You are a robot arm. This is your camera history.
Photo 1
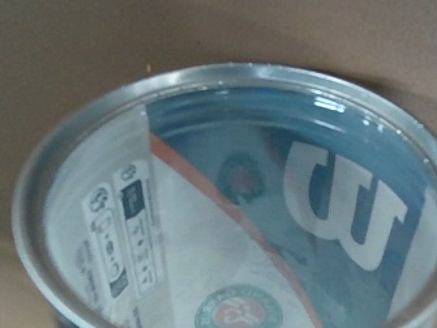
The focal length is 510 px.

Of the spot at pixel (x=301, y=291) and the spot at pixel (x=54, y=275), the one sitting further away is the spot at pixel (x=301, y=291).
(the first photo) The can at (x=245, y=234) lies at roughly one hundred forty-three millimetres from the camera.
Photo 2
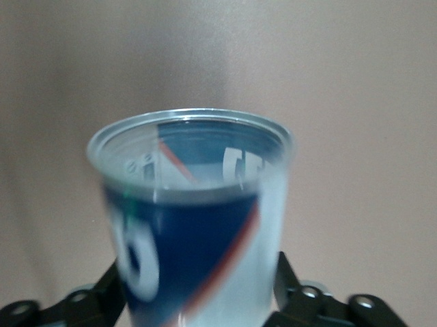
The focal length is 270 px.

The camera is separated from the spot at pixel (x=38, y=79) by two hundred two millimetres.
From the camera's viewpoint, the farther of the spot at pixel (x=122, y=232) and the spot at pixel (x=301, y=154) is the spot at pixel (x=301, y=154).
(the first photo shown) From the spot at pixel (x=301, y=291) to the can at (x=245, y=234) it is twenty-six millimetres.
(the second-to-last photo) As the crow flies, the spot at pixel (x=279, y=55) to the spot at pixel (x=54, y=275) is sixty-five millimetres.
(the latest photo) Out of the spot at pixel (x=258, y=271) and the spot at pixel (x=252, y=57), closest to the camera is the spot at pixel (x=258, y=271).
